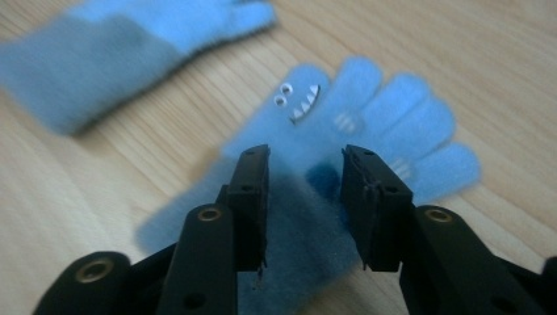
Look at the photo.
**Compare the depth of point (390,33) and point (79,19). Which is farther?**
Point (390,33), it's more distant.

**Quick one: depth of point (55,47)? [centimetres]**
It's roughly 12 cm from the lens.

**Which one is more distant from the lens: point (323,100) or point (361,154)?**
Point (323,100) is the farther one.

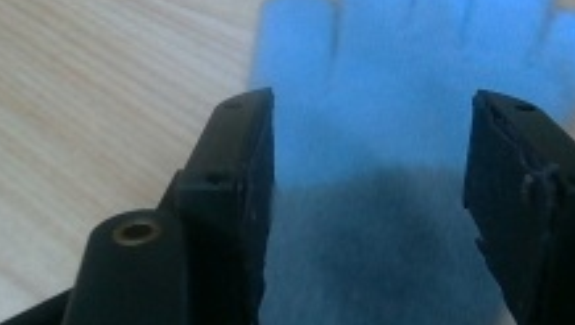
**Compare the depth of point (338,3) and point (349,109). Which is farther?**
Point (338,3), it's more distant.

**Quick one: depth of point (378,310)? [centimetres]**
It's roughly 10 cm from the lens.

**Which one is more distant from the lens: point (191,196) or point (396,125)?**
Point (396,125) is the farther one.

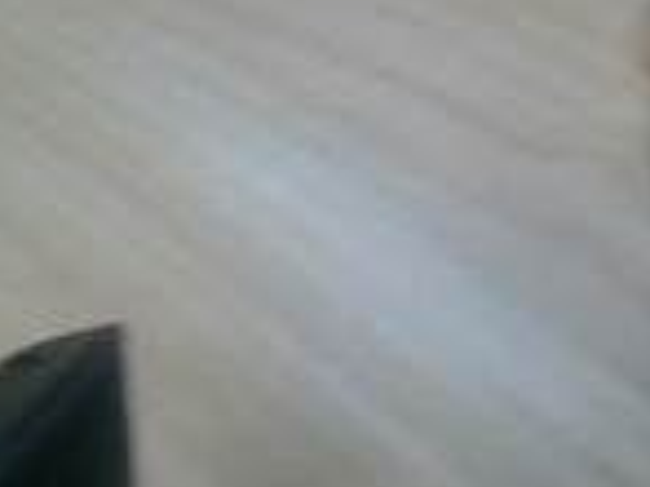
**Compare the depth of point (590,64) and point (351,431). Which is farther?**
Point (590,64), it's more distant.

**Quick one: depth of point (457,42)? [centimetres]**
It's roughly 20 cm from the lens.

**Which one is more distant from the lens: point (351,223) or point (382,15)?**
Point (382,15) is the farther one.

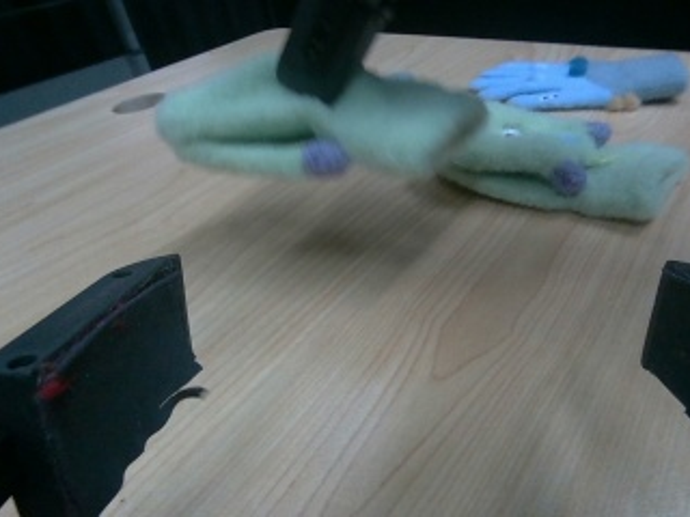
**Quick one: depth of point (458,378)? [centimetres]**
It's roughly 15 cm from the lens.

